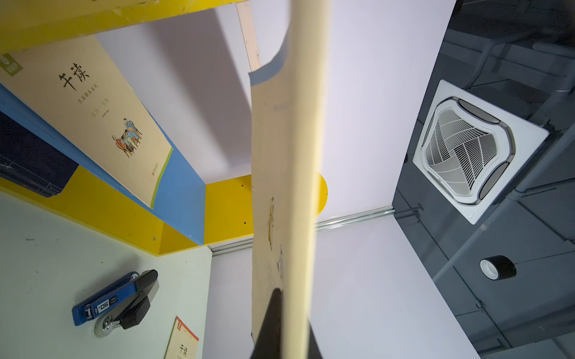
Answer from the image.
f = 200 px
<question>Tell me: point (x=222, y=194) or point (x=124, y=332), which is nearer the camera? Tell me briefly.</question>
<answer>Point (x=124, y=332) is in front.</answer>
<question>Using depth, how far is point (x=187, y=173) from point (x=180, y=75), in millimeters? Tell me briefly.</question>
<answer>Roughly 244 mm in a straight line.</answer>
<question>Which of these is closer to the viewer: point (x=146, y=136) or point (x=180, y=75)? Tell me briefly.</question>
<answer>Point (x=146, y=136) is closer to the camera.</answer>
<question>Quick one: point (x=499, y=122) or point (x=412, y=52), which is farther out from the camera? Tell me briefly.</question>
<answer>Probably point (x=499, y=122).</answer>
<question>What distance separates point (x=124, y=332) from point (x=222, y=194), in millimeters? Tell me briefly.</question>
<answer>About 392 mm, straight-line.</answer>
<question>Depth to point (x=187, y=173), please. Answer in millimeters. Tell me briefly.</question>
<answer>584 mm.</answer>
